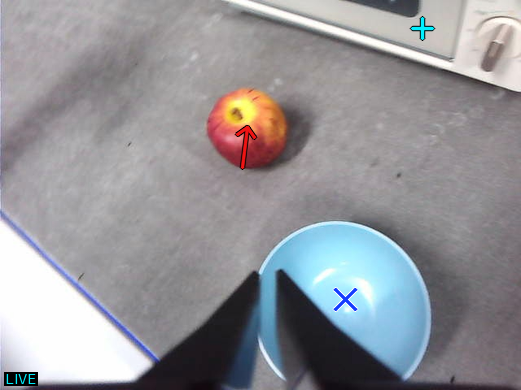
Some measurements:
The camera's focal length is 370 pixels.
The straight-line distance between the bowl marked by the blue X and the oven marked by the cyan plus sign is 23.8 cm.
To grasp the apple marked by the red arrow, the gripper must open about 7.6 cm.
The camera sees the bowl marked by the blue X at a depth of 30.2 cm.
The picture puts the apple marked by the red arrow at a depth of 32.1 cm.
